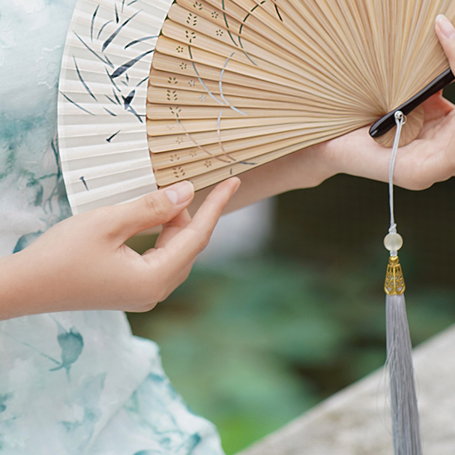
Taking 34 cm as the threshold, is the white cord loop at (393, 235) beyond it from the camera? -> Yep.
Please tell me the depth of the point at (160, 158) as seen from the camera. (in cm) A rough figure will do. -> ~66 cm.
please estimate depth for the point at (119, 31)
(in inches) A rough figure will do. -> ~25 in.
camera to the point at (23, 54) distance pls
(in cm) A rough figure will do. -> ~62 cm.
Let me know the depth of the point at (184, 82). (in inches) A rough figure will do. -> ~26 in.
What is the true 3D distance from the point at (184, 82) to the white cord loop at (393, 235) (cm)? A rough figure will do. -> ~15 cm.
